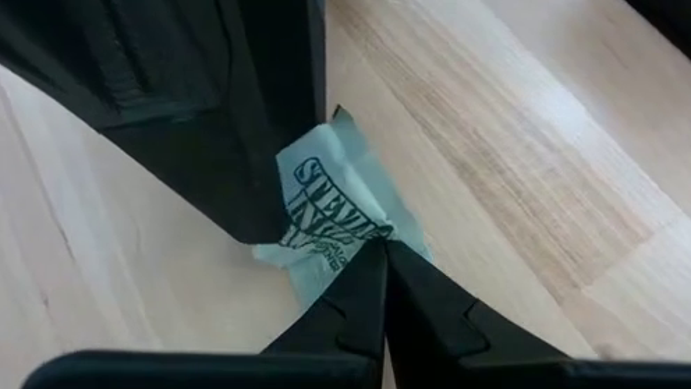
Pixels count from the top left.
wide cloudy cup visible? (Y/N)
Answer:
N
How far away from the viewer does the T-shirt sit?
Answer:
I don't see any T-shirt in this image.
Give me the depth of the spot at (166, 345).
Answer:
About 9.6 cm.
Which is nearer in depth, the spot at (532, 137) or the spot at (259, 212)?
Answer:
That's the spot at (259, 212).
Where in the image can you see the crumpled whitish-green Stevia sachet?
Answer:
(330, 211)
